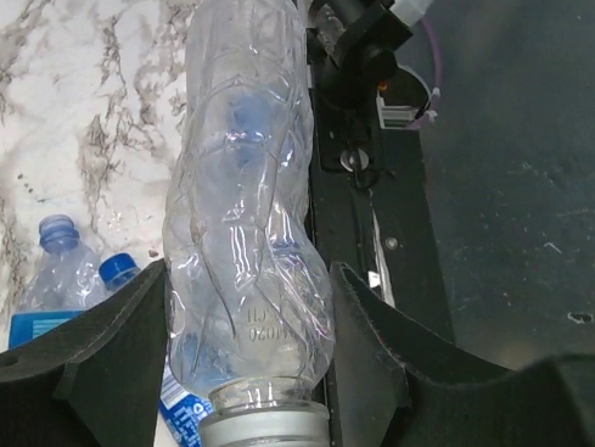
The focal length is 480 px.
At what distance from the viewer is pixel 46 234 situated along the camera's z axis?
404 mm

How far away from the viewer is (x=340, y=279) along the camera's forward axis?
0.420ft

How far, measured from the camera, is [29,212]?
437 mm

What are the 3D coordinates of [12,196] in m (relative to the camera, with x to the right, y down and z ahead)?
(-0.273, -0.026, 0.441)

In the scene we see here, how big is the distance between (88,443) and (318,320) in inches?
2.53

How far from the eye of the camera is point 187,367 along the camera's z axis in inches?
4.75

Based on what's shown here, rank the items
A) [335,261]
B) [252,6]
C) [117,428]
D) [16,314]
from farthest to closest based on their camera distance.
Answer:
1. [335,261]
2. [16,314]
3. [252,6]
4. [117,428]

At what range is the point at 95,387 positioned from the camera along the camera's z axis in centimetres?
7.4

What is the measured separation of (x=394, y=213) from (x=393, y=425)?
44.4 cm

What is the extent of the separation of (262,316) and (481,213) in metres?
0.444

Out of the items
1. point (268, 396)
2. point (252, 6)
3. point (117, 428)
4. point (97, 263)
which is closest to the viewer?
point (117, 428)

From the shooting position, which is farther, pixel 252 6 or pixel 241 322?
pixel 252 6

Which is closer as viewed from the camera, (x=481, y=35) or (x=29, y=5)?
(x=29, y=5)

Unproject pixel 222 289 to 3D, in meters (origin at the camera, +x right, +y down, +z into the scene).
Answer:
(-0.020, 0.017, 0.124)

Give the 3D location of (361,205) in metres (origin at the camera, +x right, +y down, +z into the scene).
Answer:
(0.066, -0.019, 0.493)

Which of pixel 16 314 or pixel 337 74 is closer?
pixel 16 314

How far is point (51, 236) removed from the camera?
404mm

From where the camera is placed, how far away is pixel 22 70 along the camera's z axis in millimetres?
500

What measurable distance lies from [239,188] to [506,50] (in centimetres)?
60.0

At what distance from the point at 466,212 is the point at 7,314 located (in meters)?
0.451

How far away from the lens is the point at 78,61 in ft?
1.693

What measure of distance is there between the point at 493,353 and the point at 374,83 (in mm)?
276

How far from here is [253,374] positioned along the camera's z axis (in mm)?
111
